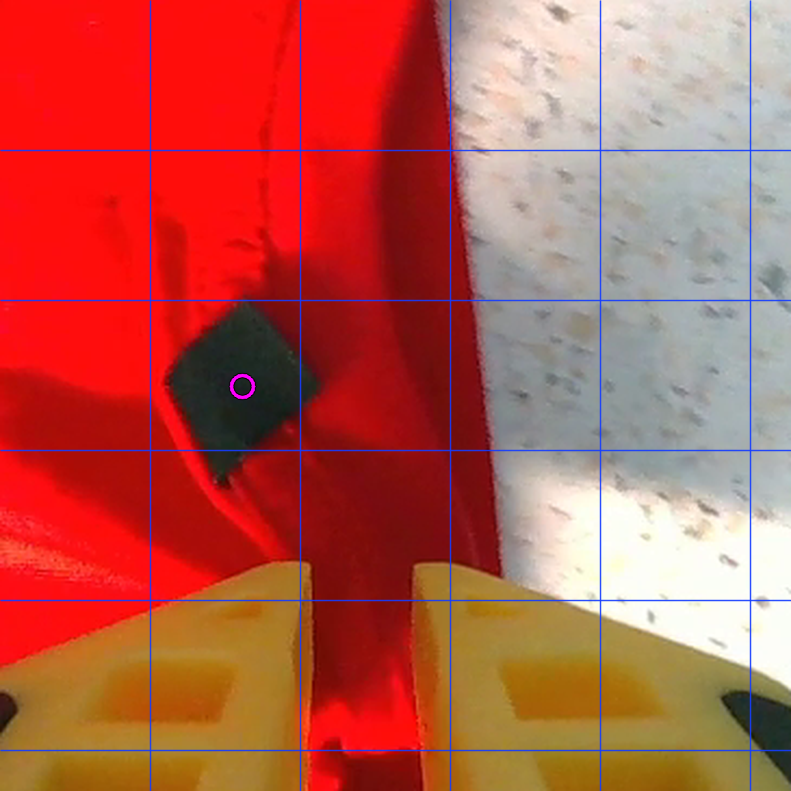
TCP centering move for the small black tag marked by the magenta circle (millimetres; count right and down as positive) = [-18, -3]
